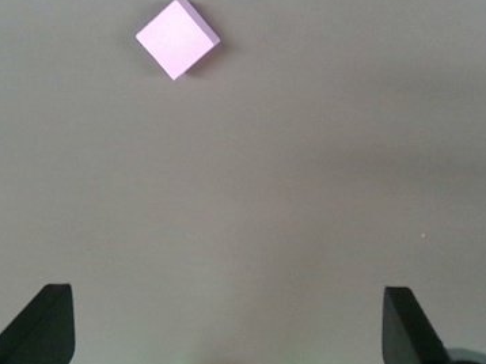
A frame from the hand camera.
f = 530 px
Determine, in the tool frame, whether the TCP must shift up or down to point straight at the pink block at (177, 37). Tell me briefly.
Move the gripper up.
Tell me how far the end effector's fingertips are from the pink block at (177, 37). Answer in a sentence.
The distance separating the pink block at (177, 37) from the fingertips is 0.428 metres.
